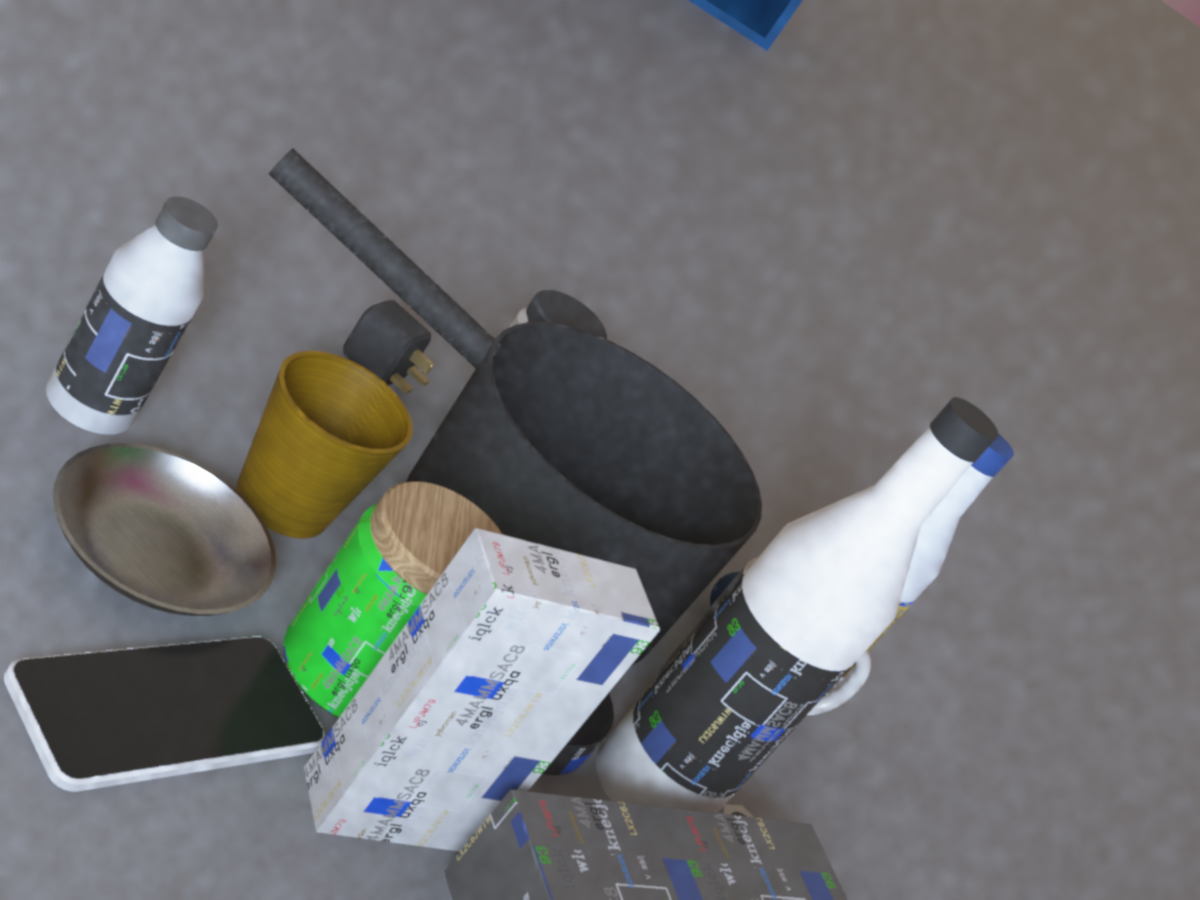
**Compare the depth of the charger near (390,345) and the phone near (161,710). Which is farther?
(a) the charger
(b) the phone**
(a)

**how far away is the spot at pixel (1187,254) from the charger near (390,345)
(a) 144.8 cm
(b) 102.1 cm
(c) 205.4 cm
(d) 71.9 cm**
(c)

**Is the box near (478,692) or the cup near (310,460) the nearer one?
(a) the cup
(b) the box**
(b)

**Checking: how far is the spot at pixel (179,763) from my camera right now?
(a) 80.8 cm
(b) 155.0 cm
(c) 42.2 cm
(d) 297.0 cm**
(a)

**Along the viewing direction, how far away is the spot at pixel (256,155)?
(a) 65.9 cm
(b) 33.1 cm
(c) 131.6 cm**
(c)

